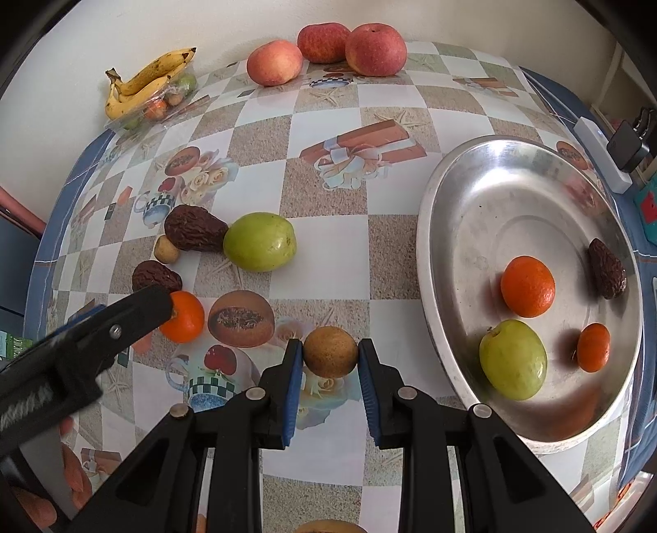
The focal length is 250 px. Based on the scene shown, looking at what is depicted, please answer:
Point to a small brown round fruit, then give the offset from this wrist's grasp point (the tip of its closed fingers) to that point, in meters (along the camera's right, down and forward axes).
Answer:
(331, 351), offset (0.000, -0.005, -0.020)

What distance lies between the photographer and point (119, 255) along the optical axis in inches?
8.23

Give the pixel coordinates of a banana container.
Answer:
(150, 92)

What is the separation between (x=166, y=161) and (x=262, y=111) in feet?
0.433

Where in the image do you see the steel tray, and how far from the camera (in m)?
(444, 197), 0.142 m

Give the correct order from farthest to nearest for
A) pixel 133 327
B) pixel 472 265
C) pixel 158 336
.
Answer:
pixel 158 336 → pixel 472 265 → pixel 133 327

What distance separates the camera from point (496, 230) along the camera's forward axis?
154 mm

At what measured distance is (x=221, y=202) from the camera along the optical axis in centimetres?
19.9

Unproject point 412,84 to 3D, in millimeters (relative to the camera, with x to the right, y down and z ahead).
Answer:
(98, -228, 212)

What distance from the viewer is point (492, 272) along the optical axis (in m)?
0.147

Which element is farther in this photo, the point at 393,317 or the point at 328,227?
the point at 328,227

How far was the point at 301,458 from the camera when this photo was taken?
0.429ft

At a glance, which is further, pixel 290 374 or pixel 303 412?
pixel 303 412

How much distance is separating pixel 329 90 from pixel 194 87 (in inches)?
11.28

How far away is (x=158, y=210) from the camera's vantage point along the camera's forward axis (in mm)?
215

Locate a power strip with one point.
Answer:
[598, 154]

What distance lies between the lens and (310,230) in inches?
6.95

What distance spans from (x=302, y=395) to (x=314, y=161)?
177 millimetres

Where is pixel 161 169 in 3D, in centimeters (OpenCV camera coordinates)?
(-19.9, -13.5, 23.3)

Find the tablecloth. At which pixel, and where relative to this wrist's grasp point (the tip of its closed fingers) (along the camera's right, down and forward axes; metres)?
[329, 197], offset (0.000, -0.100, 0.053)

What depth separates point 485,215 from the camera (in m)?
0.158

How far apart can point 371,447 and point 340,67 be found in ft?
1.349
